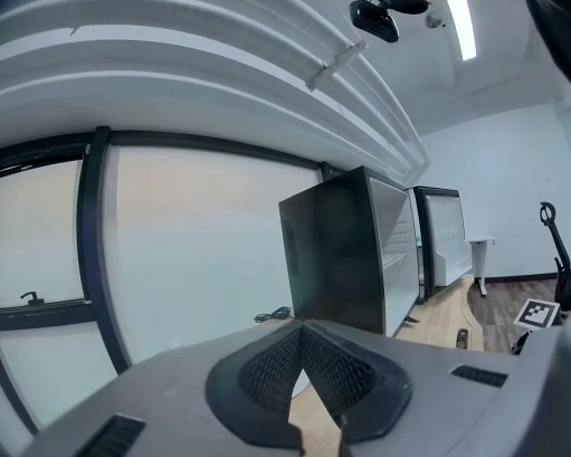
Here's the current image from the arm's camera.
Give the depth of the surface at (200, 251) relative to the camera.
Options: 84.6 centimetres | 137.9 centimetres | 225.1 centimetres
=> 84.6 centimetres
Quick one: depth of the surface at (167, 285)?
Options: 128.4 centimetres | 40.7 centimetres | 228.1 centimetres | 72.3 centimetres
=> 72.3 centimetres
how far apart the surface at (140, 231) and the surface at (436, 256)
Options: 236.5 centimetres | 131.5 centimetres
=> 131.5 centimetres
Distance between the surface at (238, 210) and the surface at (167, 285) please
Options: 56.6 centimetres | 26.3 centimetres
=> 56.6 centimetres
